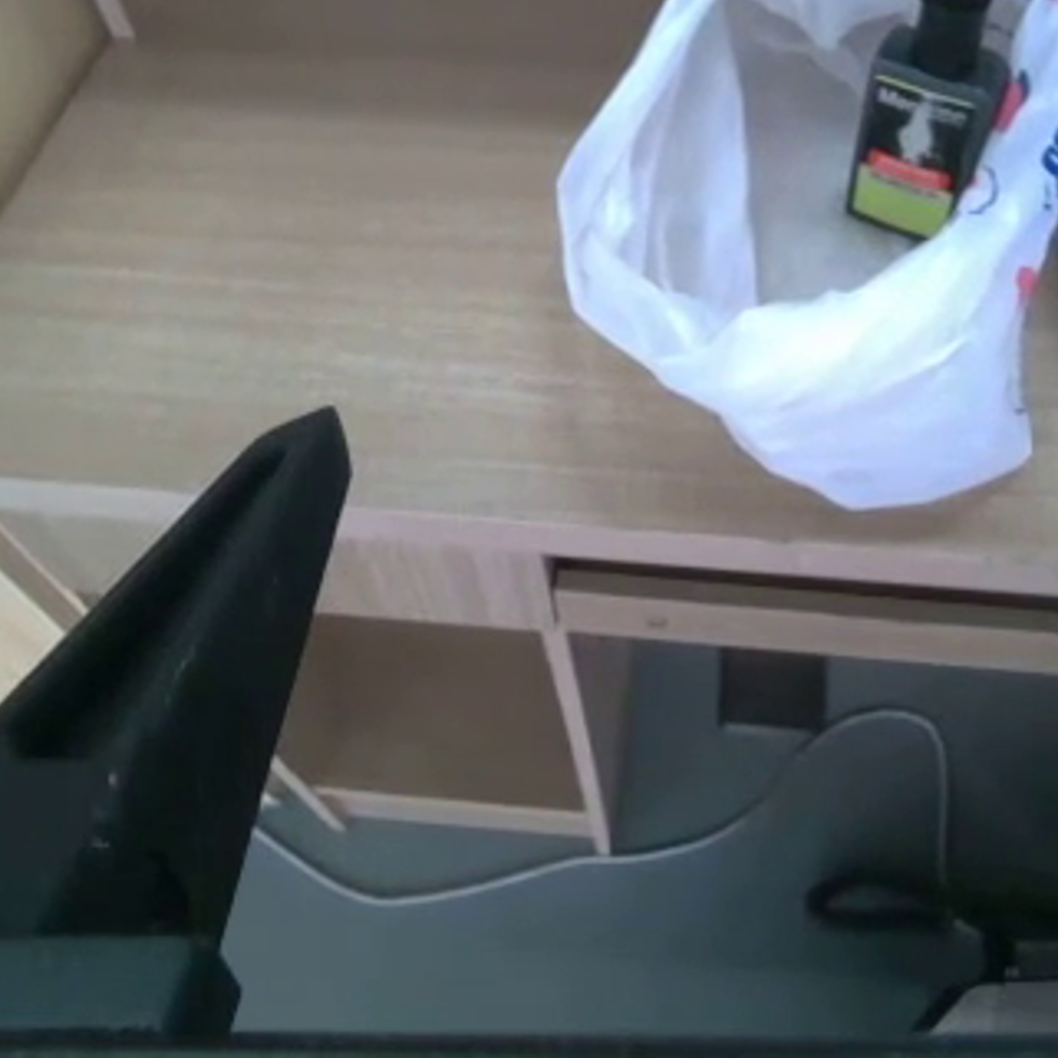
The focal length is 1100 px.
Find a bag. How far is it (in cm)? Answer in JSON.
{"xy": [828, 327], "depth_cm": 42.2}
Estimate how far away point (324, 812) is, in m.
1.051
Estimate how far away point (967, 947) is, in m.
1.045
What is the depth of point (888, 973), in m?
1.033
